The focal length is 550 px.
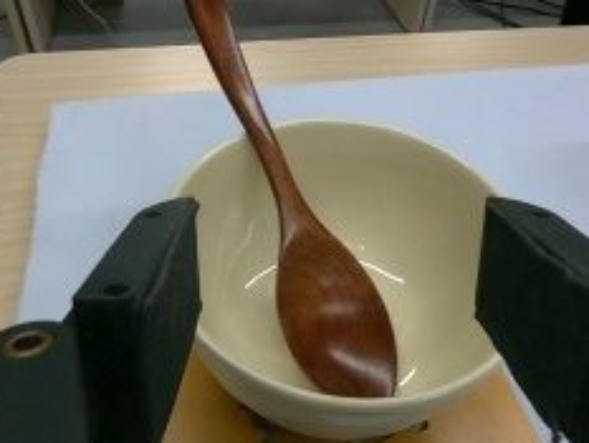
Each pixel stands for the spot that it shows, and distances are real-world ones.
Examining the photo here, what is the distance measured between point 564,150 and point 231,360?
10.67 inches

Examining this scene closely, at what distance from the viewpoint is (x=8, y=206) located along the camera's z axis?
300 mm

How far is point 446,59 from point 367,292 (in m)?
0.298

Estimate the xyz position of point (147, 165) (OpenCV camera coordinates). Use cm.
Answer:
(-8.1, -3.1, 30.1)

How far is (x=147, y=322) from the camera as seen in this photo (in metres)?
0.072

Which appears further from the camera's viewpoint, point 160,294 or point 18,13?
point 18,13

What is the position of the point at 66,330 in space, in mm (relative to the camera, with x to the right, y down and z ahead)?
(-28, 14, 69)

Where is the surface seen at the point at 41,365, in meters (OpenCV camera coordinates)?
(-0.029, 0.016, 0.063)

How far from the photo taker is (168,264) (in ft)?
0.268

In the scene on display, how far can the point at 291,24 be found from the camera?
1840 mm

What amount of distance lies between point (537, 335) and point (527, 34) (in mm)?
468

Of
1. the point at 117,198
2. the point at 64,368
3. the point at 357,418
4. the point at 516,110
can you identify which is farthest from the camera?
the point at 516,110

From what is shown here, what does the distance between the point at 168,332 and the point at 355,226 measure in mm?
163

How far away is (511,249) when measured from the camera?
0.090 metres

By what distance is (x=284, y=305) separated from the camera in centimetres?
19.7

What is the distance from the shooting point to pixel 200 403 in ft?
0.677

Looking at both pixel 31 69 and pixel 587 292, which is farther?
pixel 31 69

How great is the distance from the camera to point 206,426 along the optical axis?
0.200 meters

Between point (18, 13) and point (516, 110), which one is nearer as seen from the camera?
point (516, 110)

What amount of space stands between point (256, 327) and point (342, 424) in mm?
69

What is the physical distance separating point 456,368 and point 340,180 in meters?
0.088

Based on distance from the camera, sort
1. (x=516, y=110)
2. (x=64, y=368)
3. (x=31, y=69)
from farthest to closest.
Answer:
(x=31, y=69) > (x=516, y=110) > (x=64, y=368)

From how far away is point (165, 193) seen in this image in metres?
0.287
